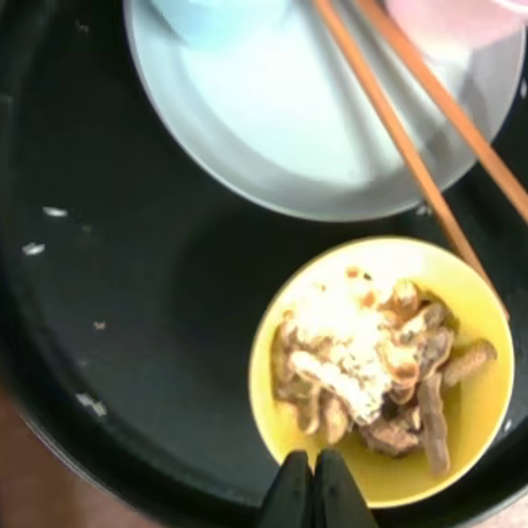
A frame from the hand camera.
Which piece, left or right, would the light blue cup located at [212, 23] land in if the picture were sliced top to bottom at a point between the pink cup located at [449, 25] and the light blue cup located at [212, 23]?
Left
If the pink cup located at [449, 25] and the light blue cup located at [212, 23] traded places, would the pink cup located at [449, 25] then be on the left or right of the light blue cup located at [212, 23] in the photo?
Left
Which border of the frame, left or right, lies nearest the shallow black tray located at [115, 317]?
Left
